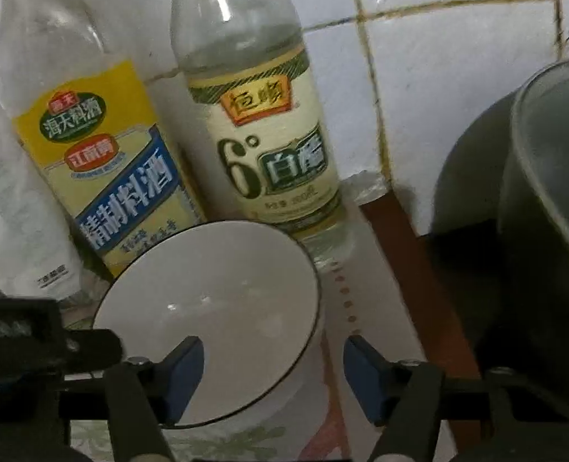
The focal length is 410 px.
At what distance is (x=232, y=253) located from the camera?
223mm

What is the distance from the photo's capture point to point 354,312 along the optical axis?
0.765ft

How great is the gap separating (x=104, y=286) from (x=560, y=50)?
39.9cm

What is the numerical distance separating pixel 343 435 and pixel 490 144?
239 millimetres

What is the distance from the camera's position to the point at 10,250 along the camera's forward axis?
0.251m

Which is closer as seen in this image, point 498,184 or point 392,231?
point 392,231

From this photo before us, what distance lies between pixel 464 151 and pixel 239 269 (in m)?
0.196

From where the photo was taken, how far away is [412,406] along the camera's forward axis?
7.3 cm

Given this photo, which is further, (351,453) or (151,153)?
(151,153)

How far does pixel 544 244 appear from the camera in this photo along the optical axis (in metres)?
0.129

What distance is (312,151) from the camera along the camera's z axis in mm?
216

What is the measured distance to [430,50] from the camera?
0.796 ft

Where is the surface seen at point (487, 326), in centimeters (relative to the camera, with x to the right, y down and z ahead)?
(12.4, 5.7, 22.6)

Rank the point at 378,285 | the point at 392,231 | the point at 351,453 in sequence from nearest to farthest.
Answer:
the point at 351,453
the point at 378,285
the point at 392,231

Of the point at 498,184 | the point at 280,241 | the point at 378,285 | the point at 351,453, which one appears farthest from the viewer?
the point at 498,184

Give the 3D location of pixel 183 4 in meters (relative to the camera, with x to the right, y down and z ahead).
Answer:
(-0.050, -0.116, 0.182)

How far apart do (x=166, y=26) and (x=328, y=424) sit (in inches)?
9.28

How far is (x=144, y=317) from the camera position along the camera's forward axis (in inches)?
8.43

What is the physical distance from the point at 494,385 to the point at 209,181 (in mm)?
232

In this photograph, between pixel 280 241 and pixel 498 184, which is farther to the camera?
pixel 498 184

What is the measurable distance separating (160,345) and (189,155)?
0.127m

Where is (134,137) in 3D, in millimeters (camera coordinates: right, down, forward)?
(-77, -49, 198)

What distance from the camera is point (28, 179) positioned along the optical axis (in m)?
0.239
